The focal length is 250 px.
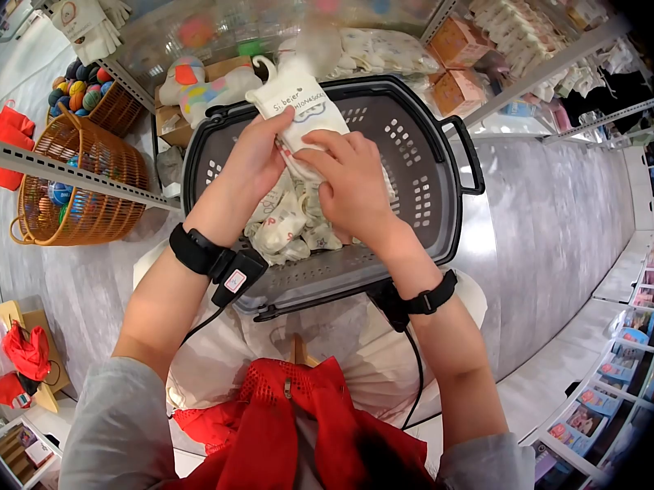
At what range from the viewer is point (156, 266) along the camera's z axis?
0.719 feet

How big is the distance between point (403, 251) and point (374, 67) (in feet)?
1.582

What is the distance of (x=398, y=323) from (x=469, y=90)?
2.418 feet

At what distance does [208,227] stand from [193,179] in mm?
216

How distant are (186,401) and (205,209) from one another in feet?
1.005

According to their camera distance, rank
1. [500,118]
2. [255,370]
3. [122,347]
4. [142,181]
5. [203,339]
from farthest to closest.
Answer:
[500,118]
[142,181]
[255,370]
[203,339]
[122,347]

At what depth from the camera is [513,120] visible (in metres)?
0.740

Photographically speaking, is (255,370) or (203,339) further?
(255,370)

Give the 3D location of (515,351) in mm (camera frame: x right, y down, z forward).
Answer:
(929, 523, 888)

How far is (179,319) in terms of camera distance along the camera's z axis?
22.6 cm

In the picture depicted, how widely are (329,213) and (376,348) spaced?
0.817 ft

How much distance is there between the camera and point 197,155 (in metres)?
0.377

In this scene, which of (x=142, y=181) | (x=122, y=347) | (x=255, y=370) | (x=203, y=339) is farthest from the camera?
(x=142, y=181)

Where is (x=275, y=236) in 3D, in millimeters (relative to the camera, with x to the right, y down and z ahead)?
(-120, -21, 584)

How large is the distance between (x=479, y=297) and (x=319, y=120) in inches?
13.11

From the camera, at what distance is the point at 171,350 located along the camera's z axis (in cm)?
22.4

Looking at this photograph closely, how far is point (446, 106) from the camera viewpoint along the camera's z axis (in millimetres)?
672

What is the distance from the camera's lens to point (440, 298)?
0.844 feet

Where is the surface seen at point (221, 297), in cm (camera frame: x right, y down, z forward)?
(-10.9, 5.5, 24.3)

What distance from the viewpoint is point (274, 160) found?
278 mm

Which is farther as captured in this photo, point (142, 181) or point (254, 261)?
point (142, 181)

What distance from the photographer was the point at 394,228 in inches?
10.28
